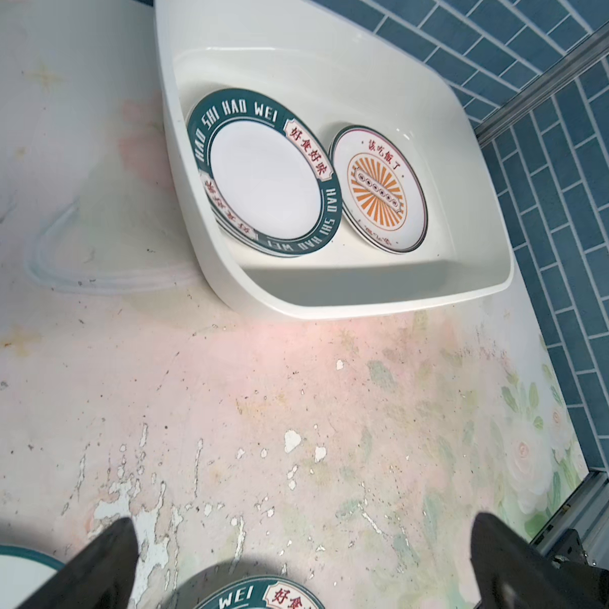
For the fingertips to be even with the teal-lettered plate at <270, 182>, the arm must advance 332 millimetres.
The teal-lettered plate at <270, 182> lies to the gripper's left.
To point right at the teal-lettered plate at <270, 182>, the image-frame shift for the gripper is up.
